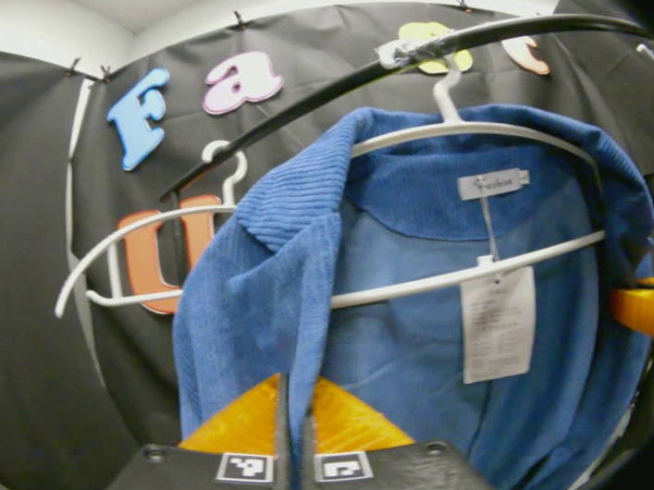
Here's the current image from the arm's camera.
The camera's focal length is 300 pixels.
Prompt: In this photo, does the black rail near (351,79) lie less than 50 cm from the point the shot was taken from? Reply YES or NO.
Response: YES

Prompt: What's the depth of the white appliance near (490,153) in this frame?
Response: No white appliance in view, so I can't say.

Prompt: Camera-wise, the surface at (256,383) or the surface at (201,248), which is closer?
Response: The surface at (256,383).

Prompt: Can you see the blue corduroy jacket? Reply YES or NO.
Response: YES

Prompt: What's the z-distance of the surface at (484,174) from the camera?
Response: Its depth is about 16 cm.

